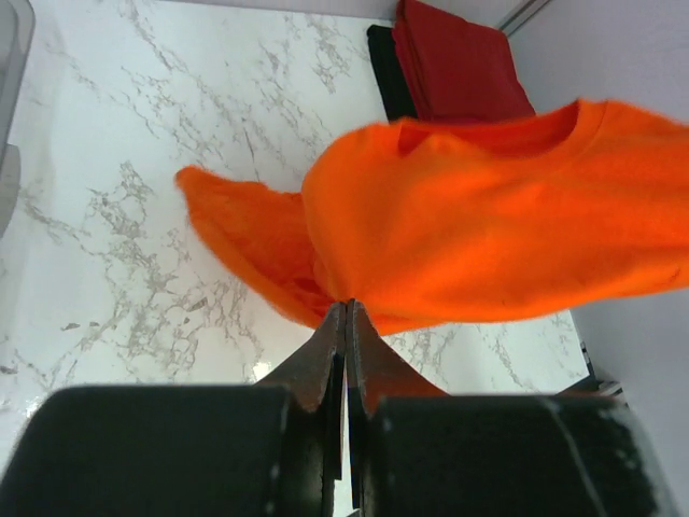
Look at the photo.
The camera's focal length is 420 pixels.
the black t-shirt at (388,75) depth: 68 cm
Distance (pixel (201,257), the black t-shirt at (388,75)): 41 cm
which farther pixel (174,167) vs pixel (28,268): pixel (174,167)
